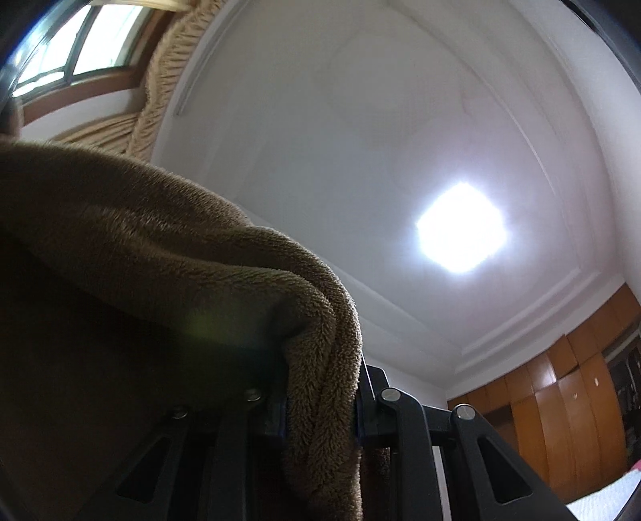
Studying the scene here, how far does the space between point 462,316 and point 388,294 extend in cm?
110.2

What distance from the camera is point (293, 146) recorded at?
65.48 inches

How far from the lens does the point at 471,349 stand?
3.016 metres

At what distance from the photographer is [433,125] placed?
59.02 inches

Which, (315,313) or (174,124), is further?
(174,124)

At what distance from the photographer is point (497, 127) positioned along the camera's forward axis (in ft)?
4.569

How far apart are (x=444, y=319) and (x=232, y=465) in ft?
9.956

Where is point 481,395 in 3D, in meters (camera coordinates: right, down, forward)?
(2.543, 1.861, 3.014)

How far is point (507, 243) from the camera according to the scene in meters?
2.050

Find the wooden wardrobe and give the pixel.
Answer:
(561, 401)

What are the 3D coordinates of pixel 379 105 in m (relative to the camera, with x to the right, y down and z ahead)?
(0.418, -1.272, 1.454)

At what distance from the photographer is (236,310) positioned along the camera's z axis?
0.263ft

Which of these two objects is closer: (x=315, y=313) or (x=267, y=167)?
(x=315, y=313)

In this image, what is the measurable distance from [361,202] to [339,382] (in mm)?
1987

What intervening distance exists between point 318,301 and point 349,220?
6.582ft

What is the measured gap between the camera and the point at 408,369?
3139 millimetres

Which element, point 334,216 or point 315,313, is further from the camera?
point 334,216

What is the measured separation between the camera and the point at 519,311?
2577 mm
